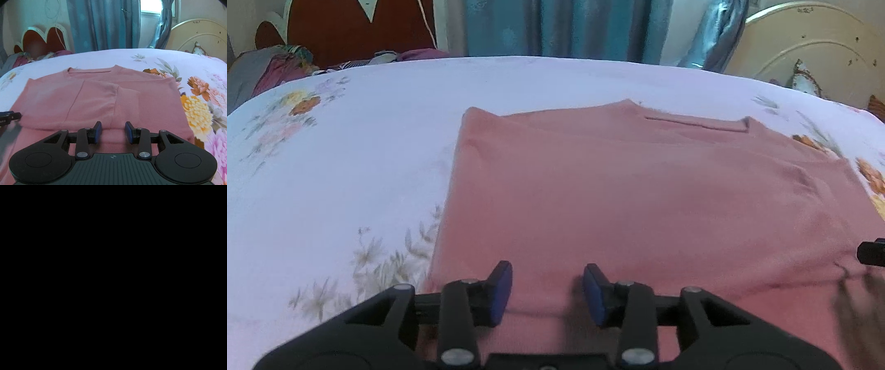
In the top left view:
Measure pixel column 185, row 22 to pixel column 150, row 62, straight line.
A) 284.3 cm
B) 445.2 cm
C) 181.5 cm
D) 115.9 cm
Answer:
D
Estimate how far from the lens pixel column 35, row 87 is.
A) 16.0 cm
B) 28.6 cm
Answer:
B
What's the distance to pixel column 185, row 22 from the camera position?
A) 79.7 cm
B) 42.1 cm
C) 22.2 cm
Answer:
A
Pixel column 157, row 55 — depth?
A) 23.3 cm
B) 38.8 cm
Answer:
B
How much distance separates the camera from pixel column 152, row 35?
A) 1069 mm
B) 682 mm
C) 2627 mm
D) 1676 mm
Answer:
A
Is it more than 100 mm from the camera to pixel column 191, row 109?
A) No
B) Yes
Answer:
B
